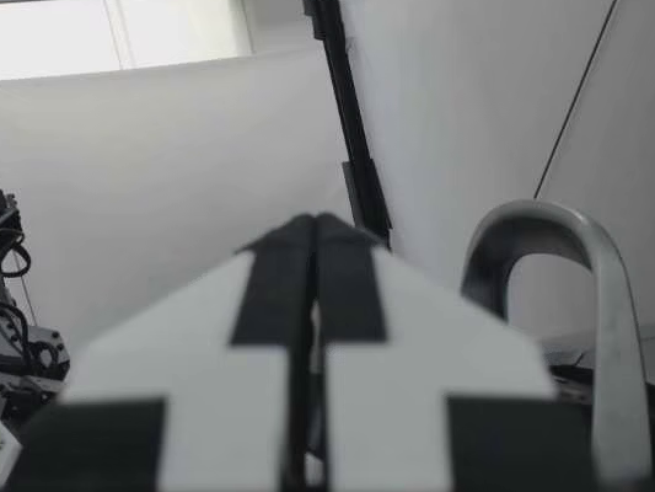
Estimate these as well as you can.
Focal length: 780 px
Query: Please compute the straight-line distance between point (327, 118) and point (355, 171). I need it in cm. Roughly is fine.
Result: 9 cm
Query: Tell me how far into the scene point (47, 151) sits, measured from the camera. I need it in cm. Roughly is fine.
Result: 96 cm
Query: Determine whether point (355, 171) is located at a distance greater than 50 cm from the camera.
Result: yes
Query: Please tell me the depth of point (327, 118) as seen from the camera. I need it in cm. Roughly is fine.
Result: 101 cm
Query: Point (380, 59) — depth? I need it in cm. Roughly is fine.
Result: 86 cm
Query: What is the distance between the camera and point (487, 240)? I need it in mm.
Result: 340 mm
